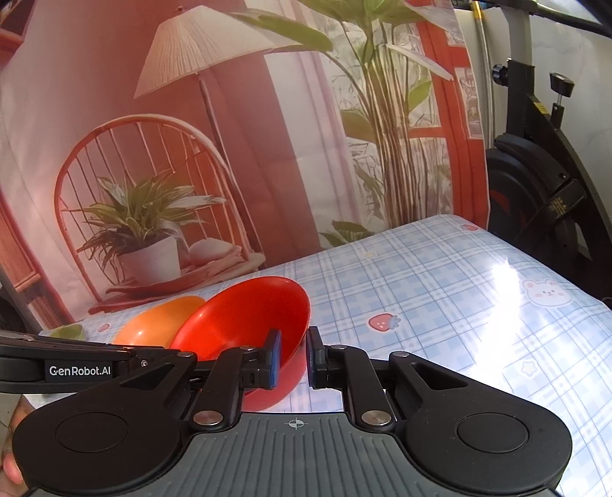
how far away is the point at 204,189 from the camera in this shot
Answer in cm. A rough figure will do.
48 cm.

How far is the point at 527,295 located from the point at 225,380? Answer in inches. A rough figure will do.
12 in.

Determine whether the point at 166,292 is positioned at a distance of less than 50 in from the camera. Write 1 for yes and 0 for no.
1

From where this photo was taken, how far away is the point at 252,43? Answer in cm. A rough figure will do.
35 cm.

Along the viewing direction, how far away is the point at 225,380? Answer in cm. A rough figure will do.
7 cm.

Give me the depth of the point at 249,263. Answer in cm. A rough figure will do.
57 cm.

